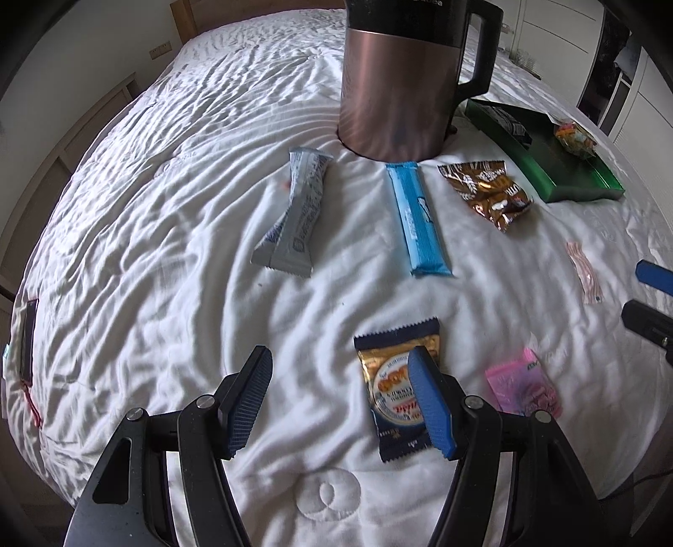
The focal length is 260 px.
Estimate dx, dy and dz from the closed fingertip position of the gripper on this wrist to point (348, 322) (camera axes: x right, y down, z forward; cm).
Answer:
(0.8, -0.7, 5.6)

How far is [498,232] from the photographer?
8.20 inches

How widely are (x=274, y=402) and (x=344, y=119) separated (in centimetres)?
31.8

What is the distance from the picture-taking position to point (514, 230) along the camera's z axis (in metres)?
0.21

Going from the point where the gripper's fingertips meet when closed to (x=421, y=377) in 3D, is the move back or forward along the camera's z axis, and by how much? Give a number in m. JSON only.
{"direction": "back", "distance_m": 0.033}

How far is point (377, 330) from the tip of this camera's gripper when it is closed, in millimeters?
58

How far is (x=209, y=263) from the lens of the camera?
20.0cm

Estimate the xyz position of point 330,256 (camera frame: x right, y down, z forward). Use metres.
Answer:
(-0.006, -0.023, 0.212)

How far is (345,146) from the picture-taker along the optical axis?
11.91 inches

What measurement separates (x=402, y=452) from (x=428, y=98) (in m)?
0.33

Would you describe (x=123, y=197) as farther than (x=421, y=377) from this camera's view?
Yes

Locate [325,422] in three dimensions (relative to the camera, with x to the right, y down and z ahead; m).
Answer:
(-0.008, 0.092, 0.156)

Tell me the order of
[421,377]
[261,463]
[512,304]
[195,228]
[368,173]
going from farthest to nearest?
[368,173] → [195,228] → [512,304] → [261,463] → [421,377]

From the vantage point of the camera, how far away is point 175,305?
19.9 centimetres

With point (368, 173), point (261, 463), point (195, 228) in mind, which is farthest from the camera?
point (368, 173)

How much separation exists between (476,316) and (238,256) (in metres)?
0.20

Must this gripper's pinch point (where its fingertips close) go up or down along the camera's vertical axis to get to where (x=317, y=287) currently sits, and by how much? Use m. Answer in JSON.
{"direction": "up", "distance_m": 0.033}

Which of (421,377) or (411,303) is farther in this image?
(411,303)

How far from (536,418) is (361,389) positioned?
0.391 feet

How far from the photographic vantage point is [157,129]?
1.205ft

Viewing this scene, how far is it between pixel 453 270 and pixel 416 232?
45 mm

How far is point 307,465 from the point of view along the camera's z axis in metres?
0.14

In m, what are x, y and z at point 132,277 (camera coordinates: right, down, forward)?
(-0.219, -0.008, 0.212)

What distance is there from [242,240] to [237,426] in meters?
0.18

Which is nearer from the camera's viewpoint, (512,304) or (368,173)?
(512,304)

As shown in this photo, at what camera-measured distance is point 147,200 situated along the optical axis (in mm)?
256

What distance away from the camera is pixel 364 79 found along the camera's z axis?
0.21 metres
